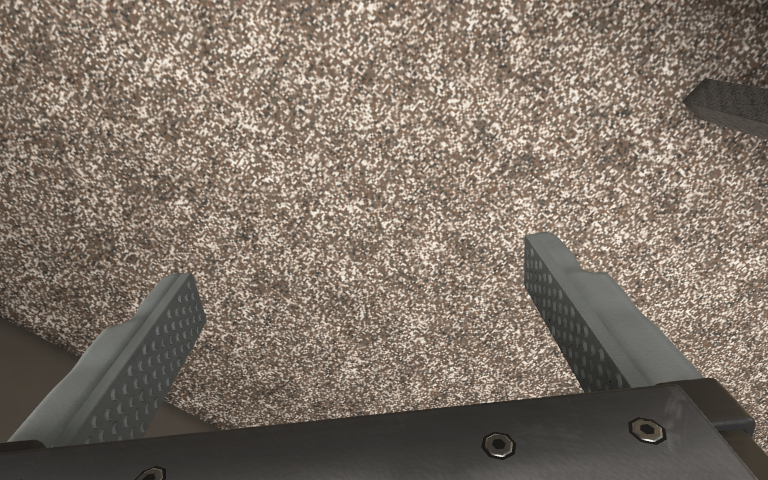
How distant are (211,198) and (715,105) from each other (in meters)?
1.036

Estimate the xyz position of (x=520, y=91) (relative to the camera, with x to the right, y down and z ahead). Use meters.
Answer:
(0.280, -0.305, 0.986)

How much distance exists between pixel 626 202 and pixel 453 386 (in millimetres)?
640

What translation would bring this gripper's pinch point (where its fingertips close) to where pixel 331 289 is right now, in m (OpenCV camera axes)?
(-0.120, 0.108, 1.010)

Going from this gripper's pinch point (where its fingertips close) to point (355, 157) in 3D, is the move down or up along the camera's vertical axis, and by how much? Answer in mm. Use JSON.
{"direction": "up", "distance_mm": 191}

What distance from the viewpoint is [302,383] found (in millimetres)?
1293

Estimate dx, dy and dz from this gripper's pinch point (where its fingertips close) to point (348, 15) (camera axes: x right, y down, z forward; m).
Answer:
(-0.060, -0.445, 0.760)

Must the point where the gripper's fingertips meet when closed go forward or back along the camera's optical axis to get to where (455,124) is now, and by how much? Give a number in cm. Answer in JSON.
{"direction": "forward", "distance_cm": 84.8}

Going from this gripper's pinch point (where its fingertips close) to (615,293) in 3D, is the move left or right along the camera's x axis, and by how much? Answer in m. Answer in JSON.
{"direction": "right", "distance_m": 0.066}

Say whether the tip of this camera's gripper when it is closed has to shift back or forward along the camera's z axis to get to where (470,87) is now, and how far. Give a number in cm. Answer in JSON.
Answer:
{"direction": "forward", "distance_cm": 81.8}

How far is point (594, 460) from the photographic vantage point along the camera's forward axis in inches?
2.52

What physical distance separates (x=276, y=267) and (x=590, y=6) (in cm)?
86.0

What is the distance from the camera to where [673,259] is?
1.152 m

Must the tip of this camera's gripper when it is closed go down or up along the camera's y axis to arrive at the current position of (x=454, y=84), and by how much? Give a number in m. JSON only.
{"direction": "up", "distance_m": 0.330}

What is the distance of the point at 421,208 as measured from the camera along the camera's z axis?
1089mm

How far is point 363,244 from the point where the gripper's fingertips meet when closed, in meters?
0.962

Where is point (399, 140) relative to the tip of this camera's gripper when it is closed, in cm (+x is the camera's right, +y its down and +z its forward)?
(4.1, -22.5, 86.1)

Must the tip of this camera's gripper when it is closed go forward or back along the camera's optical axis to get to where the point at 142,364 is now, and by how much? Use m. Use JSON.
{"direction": "back", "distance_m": 0.040}

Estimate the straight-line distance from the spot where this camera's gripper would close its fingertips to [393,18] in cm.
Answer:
88.1

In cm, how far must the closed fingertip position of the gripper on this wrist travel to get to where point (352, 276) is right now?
100.1
